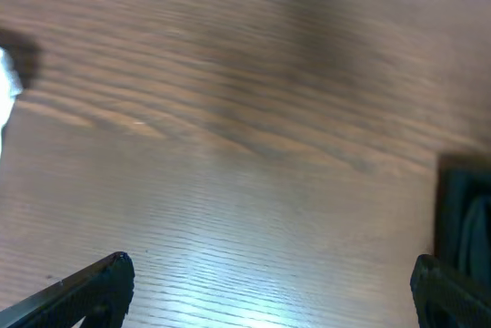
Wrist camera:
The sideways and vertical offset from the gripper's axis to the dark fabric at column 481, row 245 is 17 centimetres to the right and 9 centimetres down.
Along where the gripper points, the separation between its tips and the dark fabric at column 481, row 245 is 11 centimetres.
